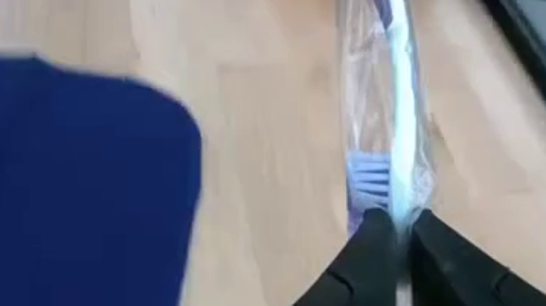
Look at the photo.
The camera is separated from the surface at [311, 149] by eleven inches.
The surface at [128, 47] sits twelve inches from the camera.
The surface at [499, 149] and the surface at [0, 78] are twelve inches apart.
Measured from the camera, the surface at [183, 90] sits behind the surface at [278, 253] by two inches.
The surface at [499, 149] sits deeper in the scene than the surface at [0, 78], by two inches.
The scene depth at the surface at [401, 29] is five inches.
